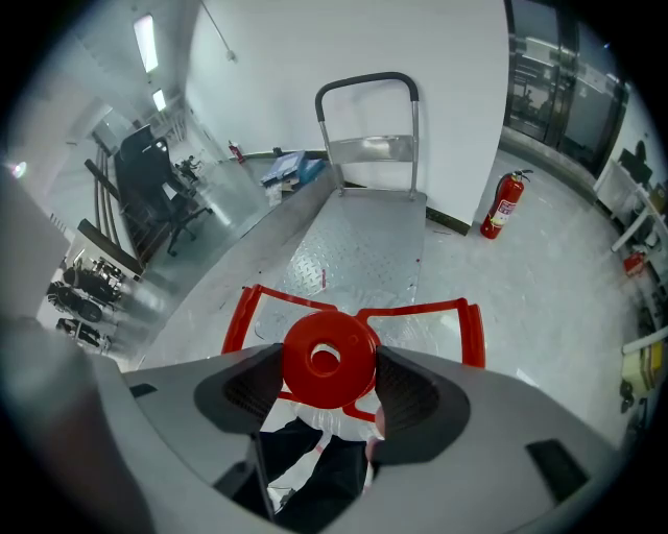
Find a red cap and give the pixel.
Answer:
[329, 358]

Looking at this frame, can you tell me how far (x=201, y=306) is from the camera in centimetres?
90.7

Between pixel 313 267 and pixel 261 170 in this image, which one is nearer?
pixel 313 267

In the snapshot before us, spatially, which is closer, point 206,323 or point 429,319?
point 429,319

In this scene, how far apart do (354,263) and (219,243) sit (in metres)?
0.951

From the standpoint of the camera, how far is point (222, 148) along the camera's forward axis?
8.417 feet

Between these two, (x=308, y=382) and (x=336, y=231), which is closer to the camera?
(x=308, y=382)

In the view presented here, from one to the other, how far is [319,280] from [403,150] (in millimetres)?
773

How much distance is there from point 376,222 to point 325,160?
812mm

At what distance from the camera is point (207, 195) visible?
1.834 metres

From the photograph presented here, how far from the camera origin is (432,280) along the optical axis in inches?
29.90

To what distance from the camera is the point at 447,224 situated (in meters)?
0.883

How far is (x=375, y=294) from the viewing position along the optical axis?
61.0 cm

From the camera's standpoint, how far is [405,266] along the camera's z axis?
64.1cm

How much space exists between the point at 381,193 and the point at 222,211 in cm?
140.4

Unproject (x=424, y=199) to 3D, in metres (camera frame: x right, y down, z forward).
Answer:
(0.537, -0.403, 0.824)

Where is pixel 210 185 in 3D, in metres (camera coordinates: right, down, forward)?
(-2.139, -1.423, 2.135)

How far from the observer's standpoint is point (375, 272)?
2.169 ft
